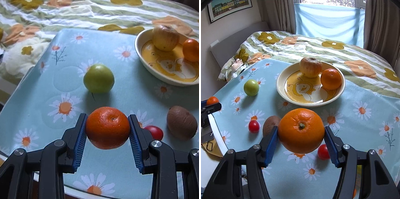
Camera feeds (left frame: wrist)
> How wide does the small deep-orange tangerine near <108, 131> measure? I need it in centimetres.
3.5 centimetres
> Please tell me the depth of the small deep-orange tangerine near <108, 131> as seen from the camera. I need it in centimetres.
9.5 centimetres
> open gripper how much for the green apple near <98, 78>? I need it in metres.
0.053 metres
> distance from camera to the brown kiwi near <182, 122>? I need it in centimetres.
19.2 centimetres
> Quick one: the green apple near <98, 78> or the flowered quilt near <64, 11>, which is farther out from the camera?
the flowered quilt
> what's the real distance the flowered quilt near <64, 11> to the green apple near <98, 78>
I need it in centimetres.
89.5 centimetres
